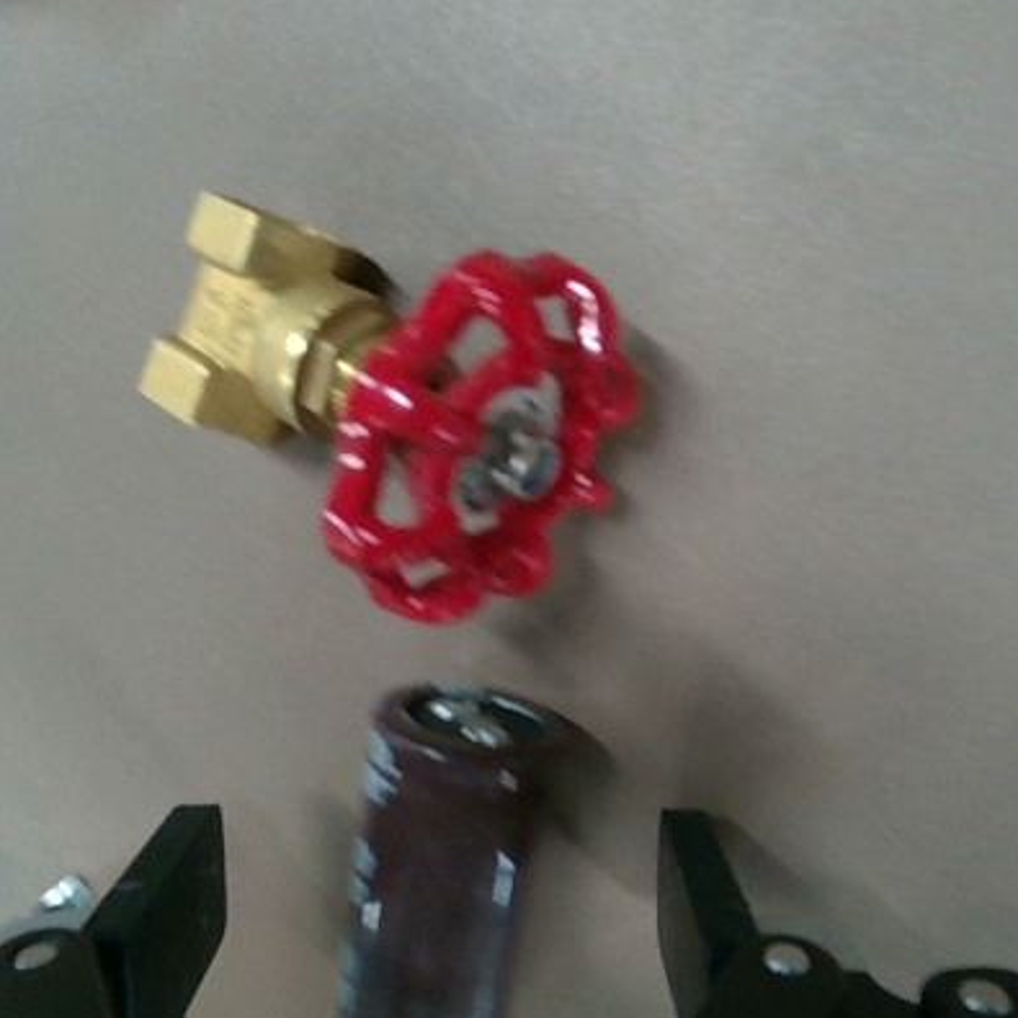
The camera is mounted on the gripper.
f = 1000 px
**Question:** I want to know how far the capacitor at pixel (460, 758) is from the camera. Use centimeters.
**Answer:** 14 centimeters

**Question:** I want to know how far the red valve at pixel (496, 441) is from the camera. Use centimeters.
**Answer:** 13 centimeters

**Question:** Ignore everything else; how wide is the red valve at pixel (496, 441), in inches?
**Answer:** 2 inches

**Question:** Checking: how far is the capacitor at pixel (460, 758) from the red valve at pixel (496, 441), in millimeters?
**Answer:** 44 millimeters

